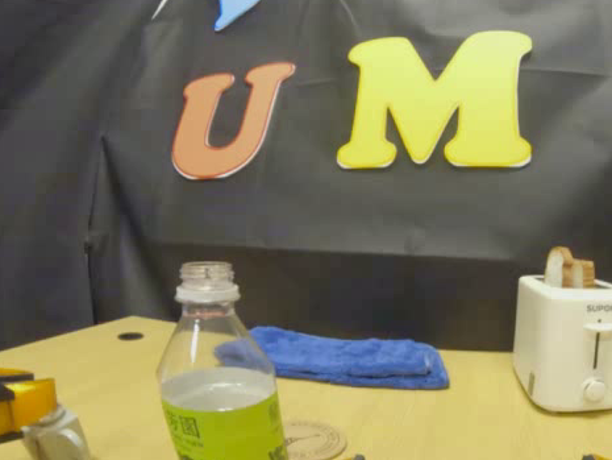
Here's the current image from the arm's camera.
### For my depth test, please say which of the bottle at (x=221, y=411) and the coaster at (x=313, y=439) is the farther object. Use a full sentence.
Looking at the bottle at (x=221, y=411) and the coaster at (x=313, y=439), the one further back is the coaster.

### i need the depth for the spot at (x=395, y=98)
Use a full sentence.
The depth of the spot at (x=395, y=98) is 77.8 cm.

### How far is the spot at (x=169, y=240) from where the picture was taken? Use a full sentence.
In this image, the depth of the spot at (x=169, y=240) is roughly 103.4 cm.

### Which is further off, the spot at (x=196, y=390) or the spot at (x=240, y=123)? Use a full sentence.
Of the spot at (x=196, y=390) and the spot at (x=240, y=123), the one sitting further away is the spot at (x=240, y=123).

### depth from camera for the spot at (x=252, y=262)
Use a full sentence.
Relative to the camera, the spot at (x=252, y=262) sits at a depth of 88.9 cm.

